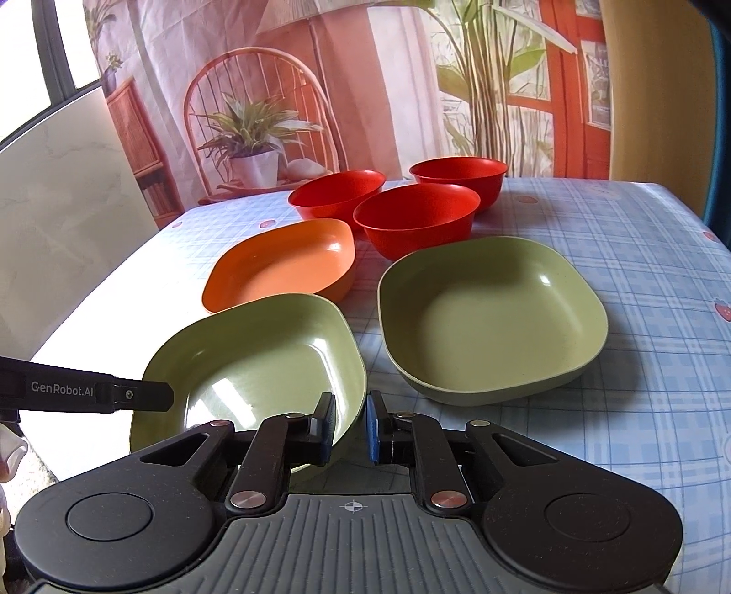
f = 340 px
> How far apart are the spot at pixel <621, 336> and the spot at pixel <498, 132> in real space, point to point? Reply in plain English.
distance from the spot at pixel <621, 336> to the spot at pixel <498, 132> is roughly 448mm
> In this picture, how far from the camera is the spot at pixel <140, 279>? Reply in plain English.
The distance from the camera to the spot at pixel <140, 279> is 490mm.
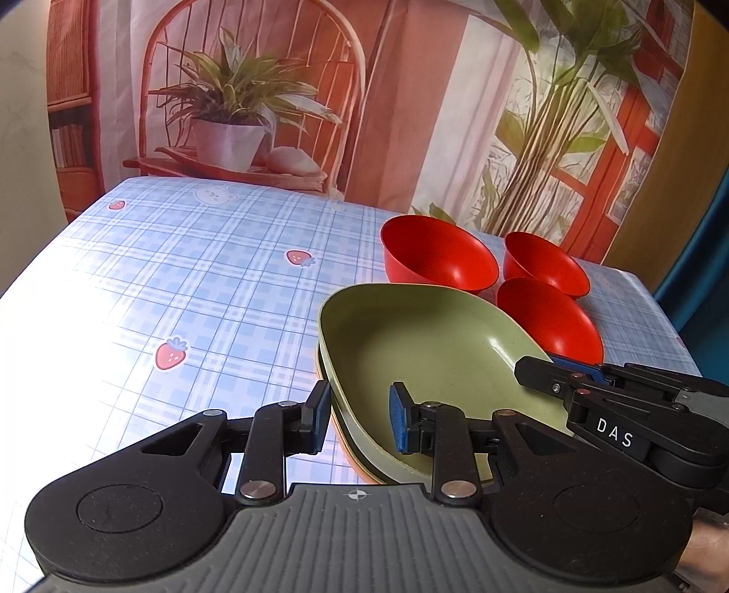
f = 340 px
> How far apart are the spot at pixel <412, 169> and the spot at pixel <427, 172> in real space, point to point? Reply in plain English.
distance from the spot at pixel <412, 169> to the spot at pixel <427, 172> is roughly 23mm
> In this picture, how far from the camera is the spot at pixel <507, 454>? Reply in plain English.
The distance from the camera to the spot at pixel <507, 454> is 75mm.
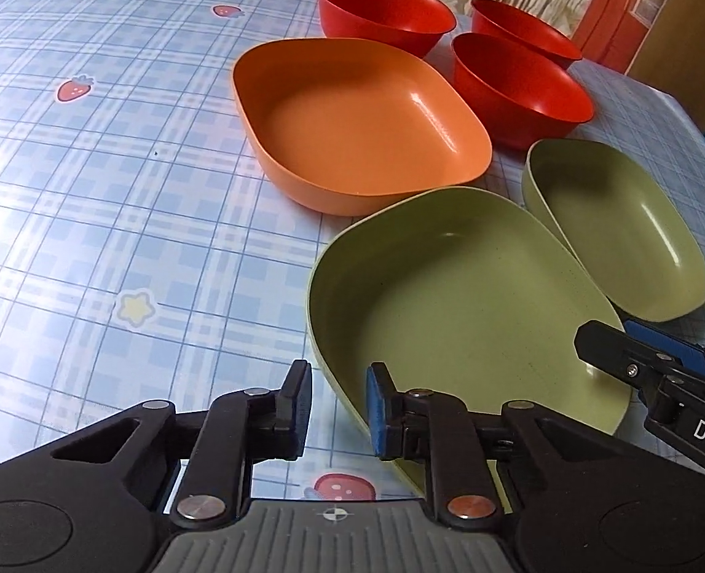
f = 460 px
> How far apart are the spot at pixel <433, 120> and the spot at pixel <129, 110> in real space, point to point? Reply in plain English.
distance from the spot at pixel <433, 120> to the spot at pixel <129, 110> is roughly 192mm
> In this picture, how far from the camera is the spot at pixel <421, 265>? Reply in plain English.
The distance from the camera to the spot at pixel <421, 265> is 218mm.
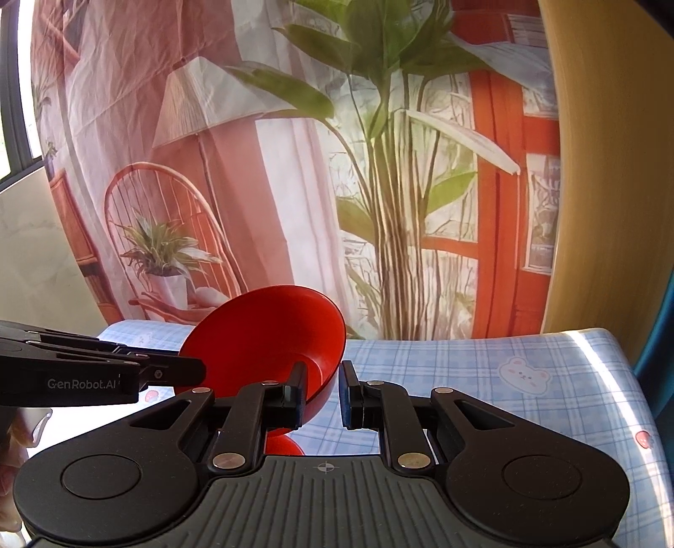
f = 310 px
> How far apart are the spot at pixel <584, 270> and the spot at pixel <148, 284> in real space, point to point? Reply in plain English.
distance from the spot at pixel <584, 270> to the spot at pixel <148, 284> is roughly 896mm
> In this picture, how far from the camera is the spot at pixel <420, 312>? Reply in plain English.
The distance from the camera to the spot at pixel <420, 312> is 465mm.
